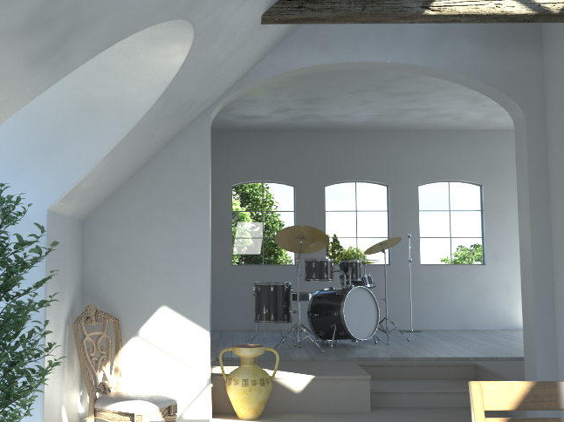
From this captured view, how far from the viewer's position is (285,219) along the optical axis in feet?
37.9

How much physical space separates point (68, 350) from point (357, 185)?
6.74 m

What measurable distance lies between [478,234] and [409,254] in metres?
1.21

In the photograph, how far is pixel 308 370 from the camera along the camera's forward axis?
23.7 feet

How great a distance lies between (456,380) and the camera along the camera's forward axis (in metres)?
7.77

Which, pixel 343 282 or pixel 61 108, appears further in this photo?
pixel 343 282

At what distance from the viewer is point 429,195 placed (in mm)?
11691

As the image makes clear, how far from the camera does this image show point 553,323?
20.8 ft

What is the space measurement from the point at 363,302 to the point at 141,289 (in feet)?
12.1

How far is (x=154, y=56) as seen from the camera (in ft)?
14.8

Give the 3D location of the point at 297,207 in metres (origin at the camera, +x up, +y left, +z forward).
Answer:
(0.06, -0.22, 11.47)

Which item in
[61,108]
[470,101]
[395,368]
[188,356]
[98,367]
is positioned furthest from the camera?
[470,101]

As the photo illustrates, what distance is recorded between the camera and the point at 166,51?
4486 mm

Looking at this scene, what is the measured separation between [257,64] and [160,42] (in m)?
2.05

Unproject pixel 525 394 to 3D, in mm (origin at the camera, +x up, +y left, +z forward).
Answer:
(-701, -926, 3055)

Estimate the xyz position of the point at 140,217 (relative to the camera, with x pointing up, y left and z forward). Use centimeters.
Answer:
(-5, 115, 621)

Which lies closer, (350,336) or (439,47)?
(439,47)

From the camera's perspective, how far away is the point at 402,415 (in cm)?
680

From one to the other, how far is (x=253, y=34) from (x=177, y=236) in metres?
1.79

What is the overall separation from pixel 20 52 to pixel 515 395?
2270mm

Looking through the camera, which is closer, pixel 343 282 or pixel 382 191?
pixel 343 282

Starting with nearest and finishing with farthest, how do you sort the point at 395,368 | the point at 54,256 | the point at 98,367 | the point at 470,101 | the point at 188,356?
the point at 54,256, the point at 98,367, the point at 188,356, the point at 395,368, the point at 470,101

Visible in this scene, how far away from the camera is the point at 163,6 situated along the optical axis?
11.6ft
